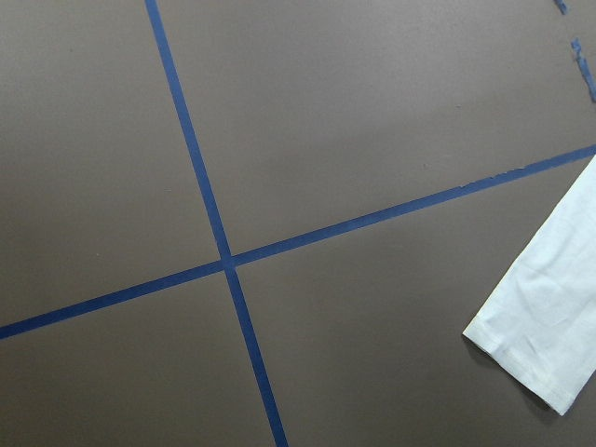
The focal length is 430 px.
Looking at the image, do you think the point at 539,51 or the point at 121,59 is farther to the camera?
the point at 539,51

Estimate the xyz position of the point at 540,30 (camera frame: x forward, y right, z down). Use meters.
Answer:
(0.441, 0.248, -0.201)

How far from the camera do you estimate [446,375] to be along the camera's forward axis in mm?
392

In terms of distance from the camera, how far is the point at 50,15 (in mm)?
395

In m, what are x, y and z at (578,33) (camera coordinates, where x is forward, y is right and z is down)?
(0.446, 0.291, -0.200)

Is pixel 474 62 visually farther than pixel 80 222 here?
Yes

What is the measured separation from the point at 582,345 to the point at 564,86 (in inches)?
10.06

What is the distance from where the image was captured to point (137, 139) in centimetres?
39.0

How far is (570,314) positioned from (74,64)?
0.515 meters

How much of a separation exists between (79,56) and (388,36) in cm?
29.1

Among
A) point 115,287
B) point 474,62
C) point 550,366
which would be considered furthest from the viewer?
point 474,62

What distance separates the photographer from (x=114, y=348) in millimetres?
368

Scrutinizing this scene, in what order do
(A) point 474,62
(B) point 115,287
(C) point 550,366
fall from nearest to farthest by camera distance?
(B) point 115,287 < (C) point 550,366 < (A) point 474,62

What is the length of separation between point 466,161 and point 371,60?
0.441 ft

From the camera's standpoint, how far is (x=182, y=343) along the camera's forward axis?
0.374 m

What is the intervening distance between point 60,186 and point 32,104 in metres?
0.079

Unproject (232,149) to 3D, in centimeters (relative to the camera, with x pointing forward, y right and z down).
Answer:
(39.7, -6.1, -7.0)

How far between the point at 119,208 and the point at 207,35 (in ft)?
0.590

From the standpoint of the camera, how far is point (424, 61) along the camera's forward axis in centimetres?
42.5

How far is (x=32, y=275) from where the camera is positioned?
0.369 metres

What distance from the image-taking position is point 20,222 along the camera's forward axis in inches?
14.67

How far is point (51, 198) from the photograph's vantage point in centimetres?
37.7
